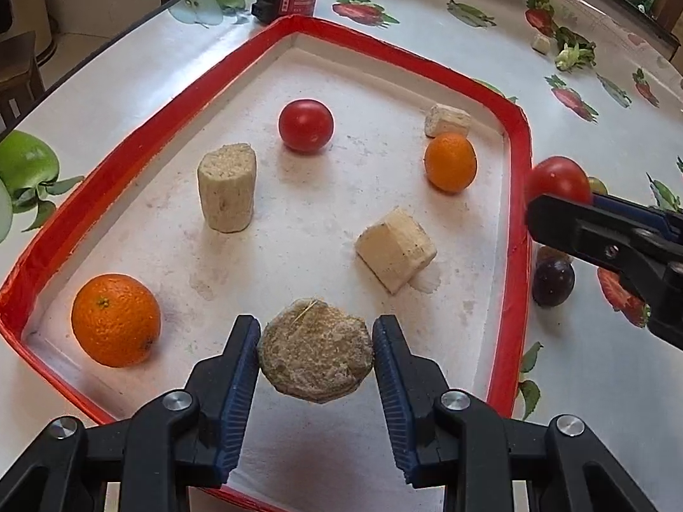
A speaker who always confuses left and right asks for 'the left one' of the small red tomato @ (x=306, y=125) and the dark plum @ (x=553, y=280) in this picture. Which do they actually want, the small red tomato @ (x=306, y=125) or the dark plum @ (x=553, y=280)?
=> the dark plum
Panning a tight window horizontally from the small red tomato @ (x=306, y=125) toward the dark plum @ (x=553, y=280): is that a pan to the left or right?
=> right
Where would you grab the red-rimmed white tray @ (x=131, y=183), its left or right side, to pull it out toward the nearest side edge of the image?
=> left
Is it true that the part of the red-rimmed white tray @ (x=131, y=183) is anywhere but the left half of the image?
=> no
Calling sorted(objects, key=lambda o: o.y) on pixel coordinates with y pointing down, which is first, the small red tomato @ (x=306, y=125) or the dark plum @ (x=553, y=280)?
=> the small red tomato
